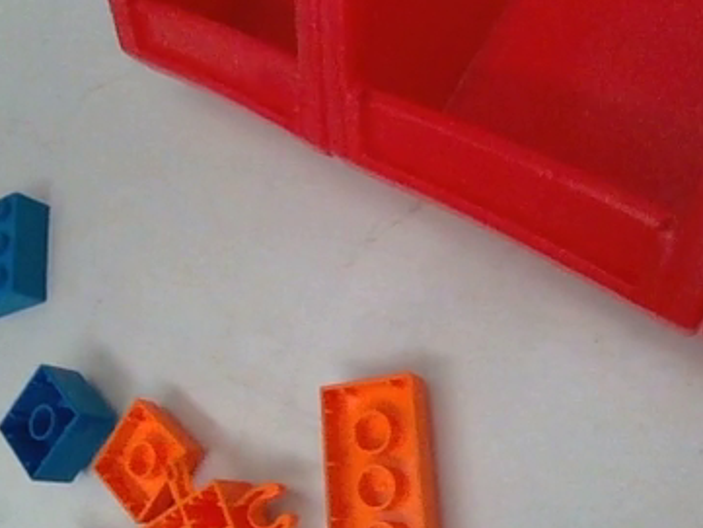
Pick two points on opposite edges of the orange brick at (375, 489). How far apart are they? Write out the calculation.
Actual size ≈ 3.3 cm
Endpoints: (327, 492), (434, 486)
Size in pixels = √((434 - 327)² + (492 - 486)²) = 107 px
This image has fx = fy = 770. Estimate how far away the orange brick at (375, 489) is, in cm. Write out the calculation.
Distance from the camera = focal length × actual size / size in pixels = 770 × 3.3 / 107 = 23.7 cm
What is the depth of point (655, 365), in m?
0.207
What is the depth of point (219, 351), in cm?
28.2
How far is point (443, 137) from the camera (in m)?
0.211
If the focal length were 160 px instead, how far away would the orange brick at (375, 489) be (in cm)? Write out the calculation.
Distance from the camera = focal length × actual size / size in pixels = 160 × 3.3 / 107 = 4.9 cm
